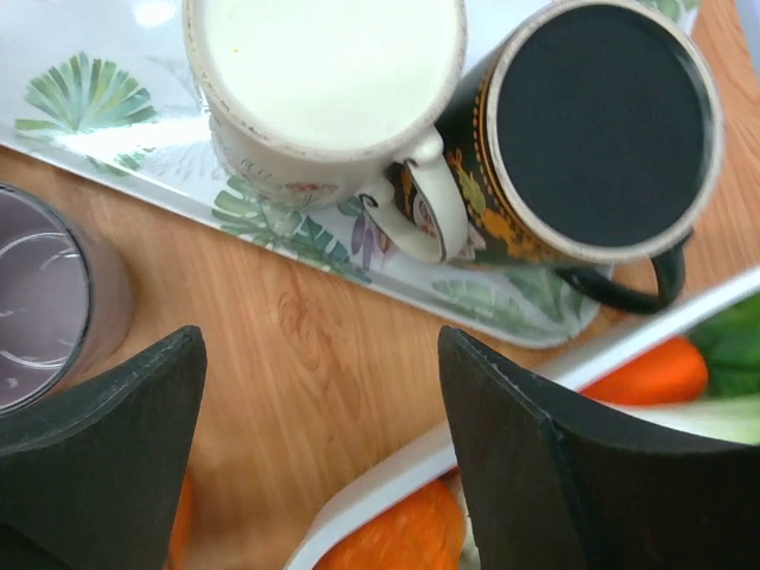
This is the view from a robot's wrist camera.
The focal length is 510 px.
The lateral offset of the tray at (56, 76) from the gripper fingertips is 139 mm left.
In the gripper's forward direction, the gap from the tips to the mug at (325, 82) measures 84 mm.
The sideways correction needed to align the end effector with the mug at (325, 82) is 5 mm right.
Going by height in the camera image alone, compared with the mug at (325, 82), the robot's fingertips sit lower.
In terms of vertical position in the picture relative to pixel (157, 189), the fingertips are further down.
